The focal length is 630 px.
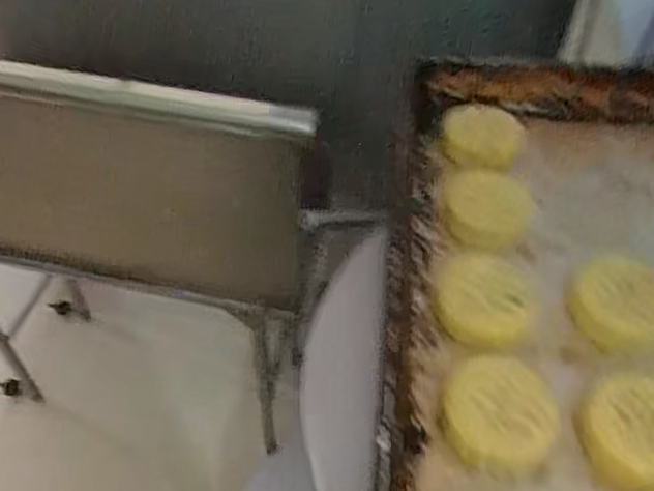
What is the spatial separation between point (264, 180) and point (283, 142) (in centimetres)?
10.2

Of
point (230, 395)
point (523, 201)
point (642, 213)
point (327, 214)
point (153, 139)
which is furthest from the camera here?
point (230, 395)

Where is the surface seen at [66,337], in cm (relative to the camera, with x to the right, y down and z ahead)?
(-66.2, 23.3, 160.0)

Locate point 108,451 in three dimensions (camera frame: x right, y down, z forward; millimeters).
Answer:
(-531, 498, 1527)

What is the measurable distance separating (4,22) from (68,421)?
1019mm

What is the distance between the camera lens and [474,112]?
56.8 centimetres

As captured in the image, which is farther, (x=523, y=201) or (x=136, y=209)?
(x=136, y=209)

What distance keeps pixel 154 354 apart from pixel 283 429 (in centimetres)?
41.5

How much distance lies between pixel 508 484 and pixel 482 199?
20.7 centimetres

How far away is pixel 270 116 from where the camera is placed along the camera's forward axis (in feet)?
2.451

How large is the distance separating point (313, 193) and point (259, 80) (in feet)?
0.629

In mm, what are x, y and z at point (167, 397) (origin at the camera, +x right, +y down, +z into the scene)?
(-404, 383, 1591)

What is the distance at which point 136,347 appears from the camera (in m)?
1.598

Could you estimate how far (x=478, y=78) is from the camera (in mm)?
607

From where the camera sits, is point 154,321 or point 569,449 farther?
point 154,321

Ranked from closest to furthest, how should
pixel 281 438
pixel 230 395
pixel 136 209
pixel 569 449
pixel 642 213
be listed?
pixel 569 449
pixel 642 213
pixel 136 209
pixel 281 438
pixel 230 395

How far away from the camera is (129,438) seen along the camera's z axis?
1.534m

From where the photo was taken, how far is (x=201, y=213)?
974 mm

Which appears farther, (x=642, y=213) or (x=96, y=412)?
(x=96, y=412)

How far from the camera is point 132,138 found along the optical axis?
0.824m

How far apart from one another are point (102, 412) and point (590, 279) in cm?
140.4

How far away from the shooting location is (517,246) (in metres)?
0.464

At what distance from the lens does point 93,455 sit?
152.8 centimetres
